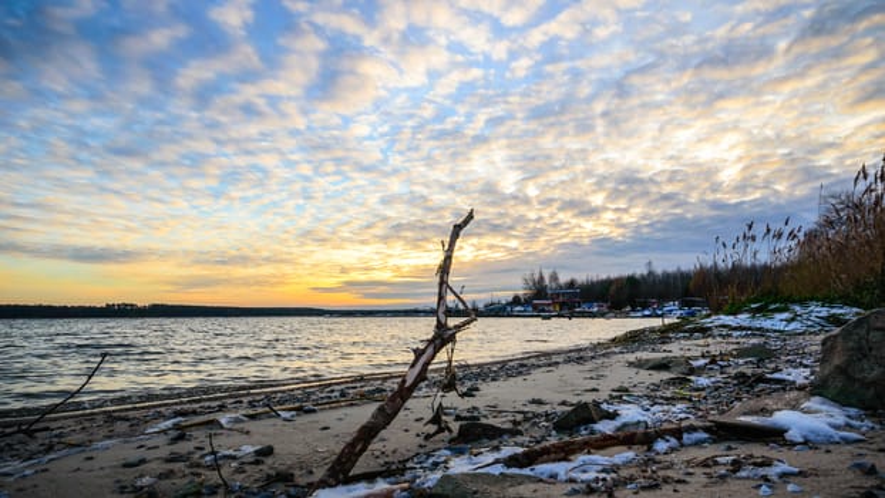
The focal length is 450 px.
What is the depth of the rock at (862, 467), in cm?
287.3
